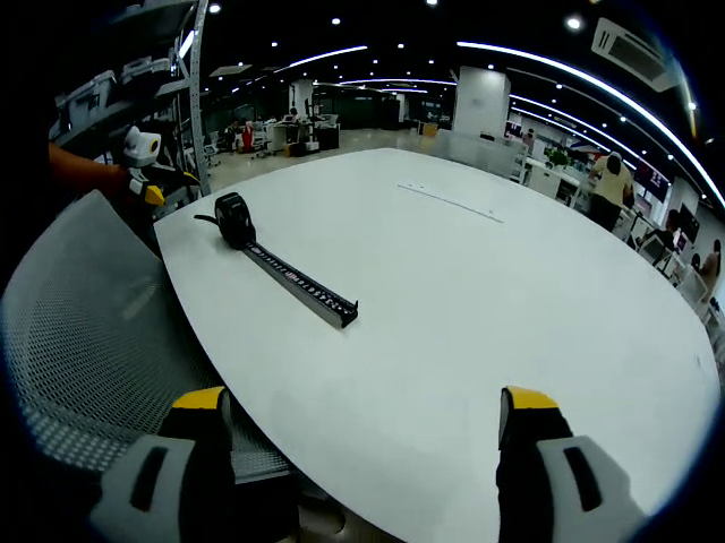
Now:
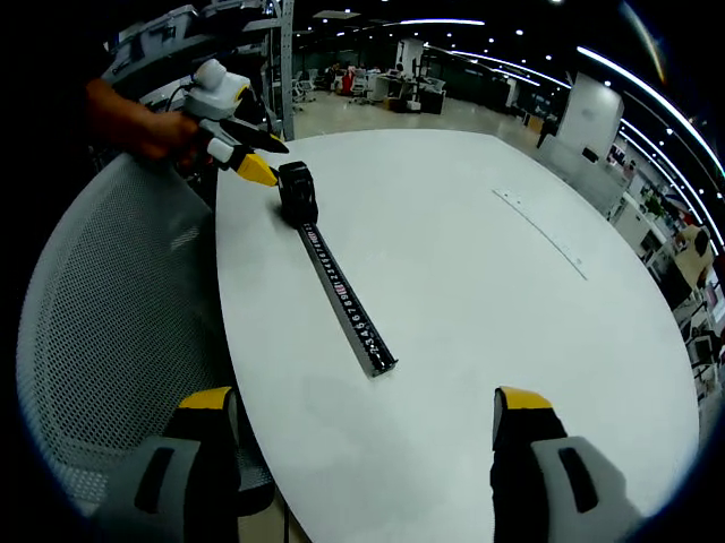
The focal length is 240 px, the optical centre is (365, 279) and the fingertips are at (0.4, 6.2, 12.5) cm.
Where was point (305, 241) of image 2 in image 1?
[250, 256]
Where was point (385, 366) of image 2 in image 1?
[349, 314]
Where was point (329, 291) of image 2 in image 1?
[282, 281]
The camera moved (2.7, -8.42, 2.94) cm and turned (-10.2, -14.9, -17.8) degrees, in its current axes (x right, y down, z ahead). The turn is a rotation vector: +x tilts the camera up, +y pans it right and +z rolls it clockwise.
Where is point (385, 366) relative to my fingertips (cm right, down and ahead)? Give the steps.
Same point in image 1: (349, 314)
Lens distortion: small
Corrected for the turn = (349, 314) rotated by (10.2, 14.9, 17.8) degrees = (408, 275)
Disparity in y = 275 - 366 = -91 px
Pixels from centre = 275 - 279 = -4 px
Depth = (focal length · move down - pixels from centre · move ahead) / disparity = (240 · (-8.42) - (-4) · 2.94) / (-91) = (-2020.8 - (-11.76)) / (-91) = -2009.04 / (-91) = 22.1 cm
Right of the camera ≈ 1.9 cm
Down from the camera ≈ 8.4 cm
Offset = (right, down, depth) - fingertips = (1.9, 8.4, 22.1) - (0.4, 6.2, 12.5) = (1.5, 2.2, 9.6) cm
If I closed now, would that point be between the fingertips? no
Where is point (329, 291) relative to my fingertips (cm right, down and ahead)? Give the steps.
Same point in image 1: (282, 281)
Lens distortion: small
Corrected for the turn = (282, 281) rotated by (10.2, 14.9, 17.8) degrees = (355, 224)
Disparity in y = 224 - 291 = -67 px
Pixels from centre = 224 - 279 = -55 px
Depth = (focal length · move down - pixels from centre · move ahead) / disparity = (240 · (-8.42) - (-55) · 2.94) / (-67) = (-2020.8 - (-161.7)) / (-67) = -1859.1 / (-67) = 27.7 cm
Right of the camera = (x - centre x) · depth / focal length = (329 - 365) · 27.7 / 240 = -4.2 cm
Down from the camera = (y - centre y) · depth / focal length = (291 - 279) · 27.7 / 240 = 1.4 cm
Offset = (right, down, depth) - fingertips = (-4.2, 1.4, 27.7) - (0.4, 6.2, 12.5) = (-4.6, -4.8, 15.2) cm
If I closed now, would that point be between the fingertips? no
